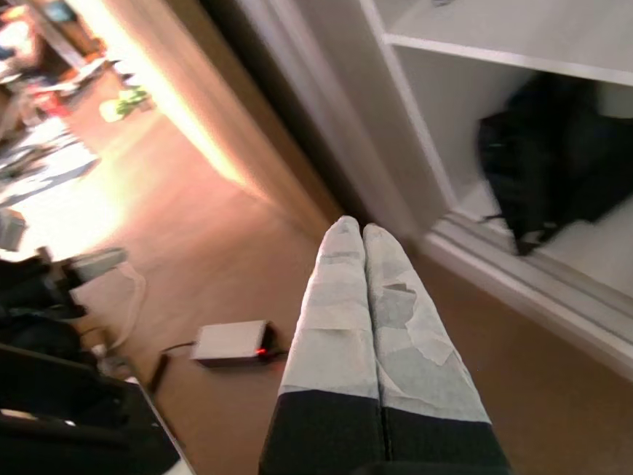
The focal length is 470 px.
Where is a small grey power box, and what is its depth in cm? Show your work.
Position in the image: (235, 344)
Opposite edges: (231, 323), (233, 365)
Size in pixels = sqrt((233 - 231)^2 + (365 - 323)^2) = 42 px
Actual size: about 10.6 cm
Depth = focal length * actual size / size in pixels = 470 * 10.6 / 42 = 118.6 cm
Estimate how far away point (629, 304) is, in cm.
78.2
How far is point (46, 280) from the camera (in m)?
0.544
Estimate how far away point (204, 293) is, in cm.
142.3
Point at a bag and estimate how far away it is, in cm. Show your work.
Position in the image: (567, 159)
Opposite edges: (511, 97), (606, 212)
Size in pixels = sqrt((606 - 511)^2 + (212 - 97)^2) = 149 px
Actual size: about 28.4 cm
Depth = focal length * actual size / size in pixels = 470 * 28.4 / 149 = 89.6 cm
